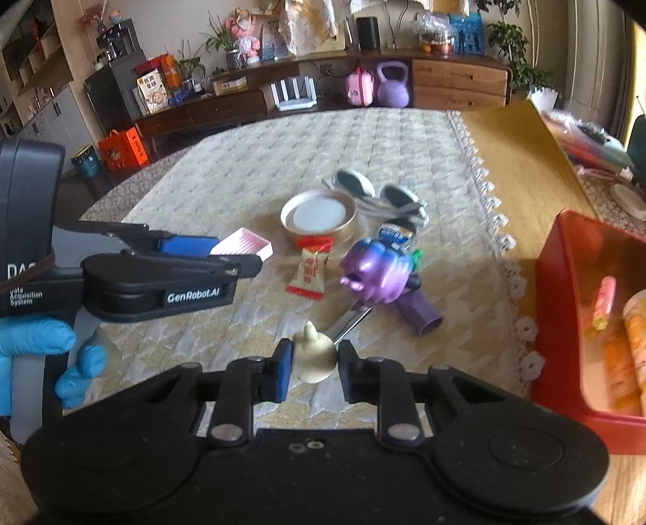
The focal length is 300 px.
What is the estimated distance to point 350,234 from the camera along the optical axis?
0.948 feet

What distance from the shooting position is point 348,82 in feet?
4.499

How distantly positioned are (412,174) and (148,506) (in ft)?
1.312

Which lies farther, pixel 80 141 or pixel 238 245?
pixel 80 141

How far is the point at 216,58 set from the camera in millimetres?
1613

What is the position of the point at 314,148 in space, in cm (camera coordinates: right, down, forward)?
(-0.4, -20.4, 45.1)

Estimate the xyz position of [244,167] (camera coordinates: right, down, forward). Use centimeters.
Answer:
(-11.4, -17.2, 44.4)

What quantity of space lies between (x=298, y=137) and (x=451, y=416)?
0.516 meters

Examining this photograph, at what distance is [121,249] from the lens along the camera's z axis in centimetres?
14.5

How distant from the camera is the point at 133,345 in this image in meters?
0.247

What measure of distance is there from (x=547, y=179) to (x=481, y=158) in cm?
11.0

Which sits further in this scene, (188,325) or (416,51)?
(416,51)

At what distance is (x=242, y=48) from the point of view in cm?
146.9

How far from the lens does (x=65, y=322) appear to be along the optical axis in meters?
0.117

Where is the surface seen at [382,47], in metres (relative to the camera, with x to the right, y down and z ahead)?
(0.388, -1.350, 1.370)

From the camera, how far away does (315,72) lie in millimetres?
1590

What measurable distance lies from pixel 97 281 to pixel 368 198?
0.272 m

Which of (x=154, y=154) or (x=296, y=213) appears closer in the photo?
(x=296, y=213)

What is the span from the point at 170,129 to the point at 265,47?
90.5 centimetres

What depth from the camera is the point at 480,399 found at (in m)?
0.071

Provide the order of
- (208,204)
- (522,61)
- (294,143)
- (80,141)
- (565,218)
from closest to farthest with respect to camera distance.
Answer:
(565,218) < (208,204) < (294,143) < (522,61) < (80,141)

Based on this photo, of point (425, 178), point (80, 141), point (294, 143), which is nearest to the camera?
point (425, 178)

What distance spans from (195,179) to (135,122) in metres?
2.114
